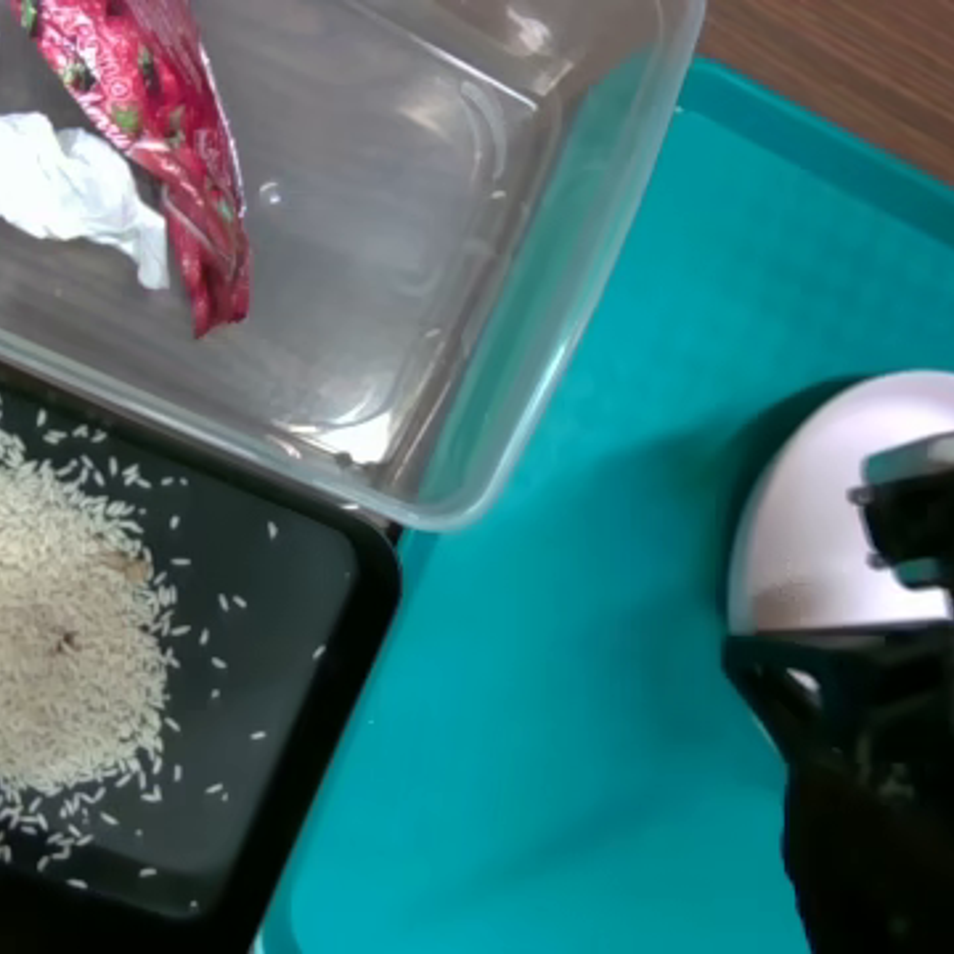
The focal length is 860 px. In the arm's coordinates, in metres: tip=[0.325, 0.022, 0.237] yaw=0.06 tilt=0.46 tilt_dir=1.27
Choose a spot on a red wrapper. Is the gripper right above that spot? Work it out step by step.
Red wrapper: at (120, 43)
Going straight down, the gripper lands at: (271, 546)
Offset right in the picture ≈ -0.052 m
Offset up in the picture ≈ 0.170 m
Picture right, in the arm's axes = (cos(yaw), sin(yaw)) = (cos(0.06), sin(0.06)) = (0.998, 0.060)
Picture up, in the arm's axes = (-sin(yaw), cos(yaw)) = (-0.060, 0.998)
Move = offset right * picture right + offset up * picture up = -0.052 * (0.998, 0.060) + 0.170 * (-0.060, 0.998) = (-0.062, 0.167) m
Goal = tip + move = (0.325, 0.022) + (-0.062, 0.167) = (0.263, 0.189) m
Distance to move = sqrt((-0.062)^2 + 0.167^2) = 0.178 m
Lined up (within 0.02 m)? 0.178 >= 0.02, so no
